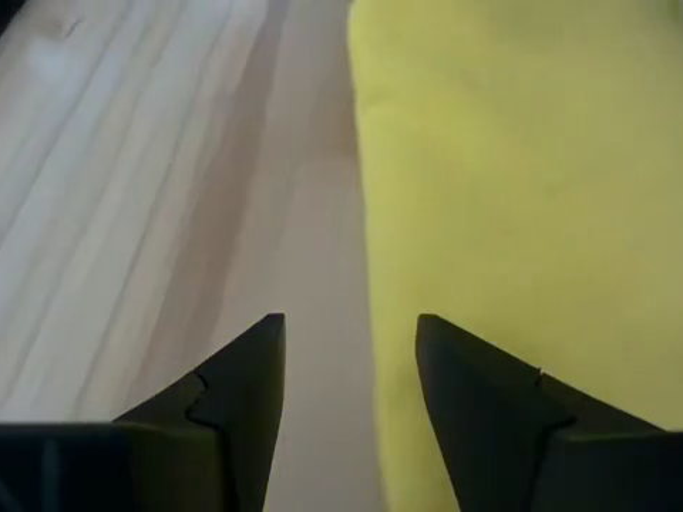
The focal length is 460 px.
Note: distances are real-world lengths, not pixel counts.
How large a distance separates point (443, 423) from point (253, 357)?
4.0cm

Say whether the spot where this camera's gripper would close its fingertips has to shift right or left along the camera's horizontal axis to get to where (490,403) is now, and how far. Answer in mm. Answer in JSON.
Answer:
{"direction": "right", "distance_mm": 19}

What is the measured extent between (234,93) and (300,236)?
0.097 m

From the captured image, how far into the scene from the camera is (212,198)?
0.191 m

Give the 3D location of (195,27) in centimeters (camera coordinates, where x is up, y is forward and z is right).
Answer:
(13.2, 26.2, -8.4)

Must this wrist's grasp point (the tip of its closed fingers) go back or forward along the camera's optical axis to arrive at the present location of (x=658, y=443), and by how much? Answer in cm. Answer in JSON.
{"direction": "back", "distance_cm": 6.6}

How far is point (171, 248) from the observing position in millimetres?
184

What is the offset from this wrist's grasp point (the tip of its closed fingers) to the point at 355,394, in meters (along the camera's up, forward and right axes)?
(-0.021, 0.026, -0.001)

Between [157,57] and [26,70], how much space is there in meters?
0.121

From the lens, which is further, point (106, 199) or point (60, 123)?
point (60, 123)

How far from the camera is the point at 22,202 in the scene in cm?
23.0

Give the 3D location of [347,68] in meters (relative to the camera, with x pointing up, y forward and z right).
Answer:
(0.083, 0.206, 0.003)

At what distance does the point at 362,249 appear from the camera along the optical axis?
0.158 meters

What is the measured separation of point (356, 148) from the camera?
18.1cm

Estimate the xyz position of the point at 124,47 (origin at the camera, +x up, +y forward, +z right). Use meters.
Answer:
(0.129, 0.277, -0.134)

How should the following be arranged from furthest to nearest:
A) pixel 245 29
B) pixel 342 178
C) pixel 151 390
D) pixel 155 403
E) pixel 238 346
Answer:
1. pixel 245 29
2. pixel 342 178
3. pixel 151 390
4. pixel 238 346
5. pixel 155 403

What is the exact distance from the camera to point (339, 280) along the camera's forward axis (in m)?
0.155

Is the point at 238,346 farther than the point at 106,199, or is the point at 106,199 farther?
the point at 106,199

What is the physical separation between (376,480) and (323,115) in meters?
0.141

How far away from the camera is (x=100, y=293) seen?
18.3cm

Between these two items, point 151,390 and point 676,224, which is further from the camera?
point 151,390

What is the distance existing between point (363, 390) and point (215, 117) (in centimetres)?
14.9

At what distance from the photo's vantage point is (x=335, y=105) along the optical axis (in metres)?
0.196

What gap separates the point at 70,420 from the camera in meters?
0.158

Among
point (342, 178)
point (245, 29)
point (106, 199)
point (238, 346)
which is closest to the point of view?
point (238, 346)

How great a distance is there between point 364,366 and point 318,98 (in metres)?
0.121

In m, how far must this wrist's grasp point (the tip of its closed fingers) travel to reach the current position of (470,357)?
0.033
